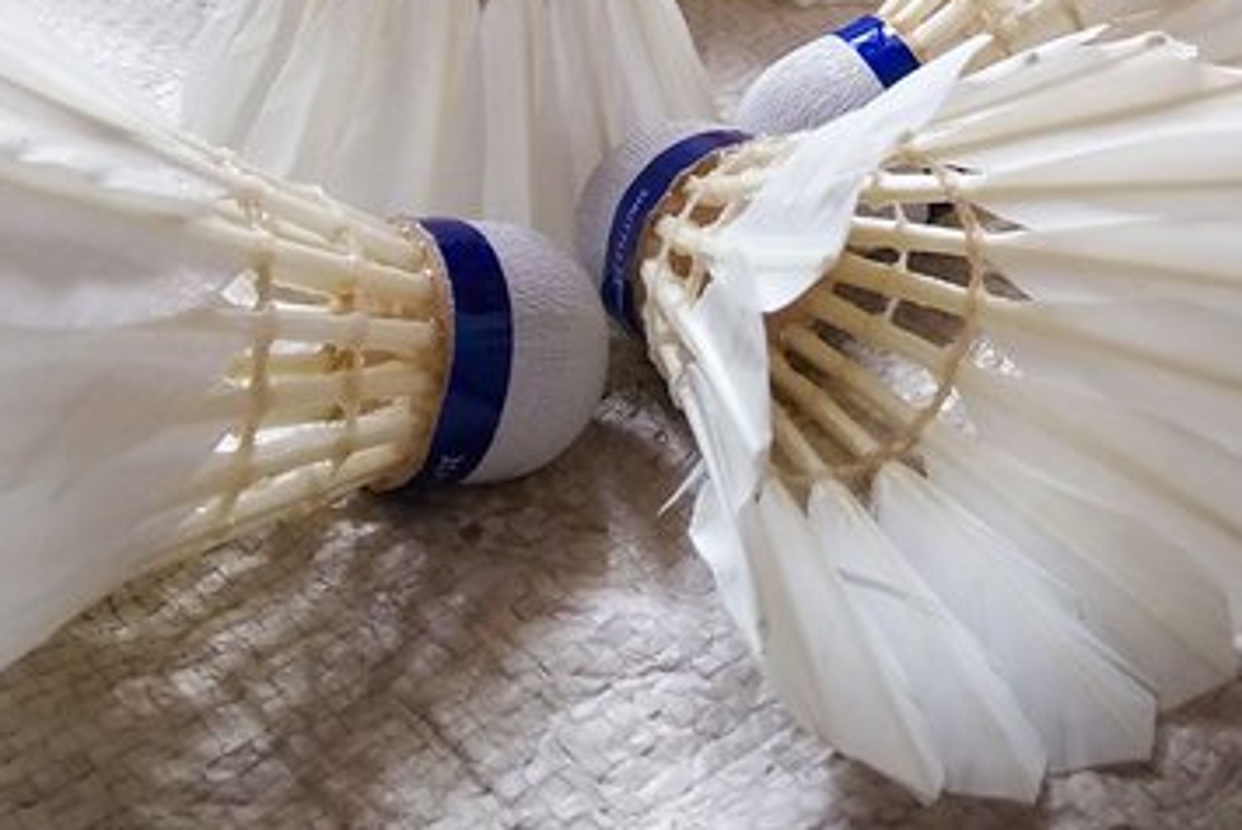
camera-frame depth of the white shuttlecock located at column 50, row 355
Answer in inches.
The white shuttlecock located at column 50, row 355 is at a depth of 13.1 in.
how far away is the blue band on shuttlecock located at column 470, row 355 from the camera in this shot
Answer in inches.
The distance from the camera to the blue band on shuttlecock located at column 470, row 355 is 14.8 in.
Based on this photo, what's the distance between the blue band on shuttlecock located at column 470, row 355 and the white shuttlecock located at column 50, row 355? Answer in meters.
Measured point to point, the blue band on shuttlecock located at column 470, row 355 and the white shuttlecock located at column 50, row 355 are 0.056 m apart.
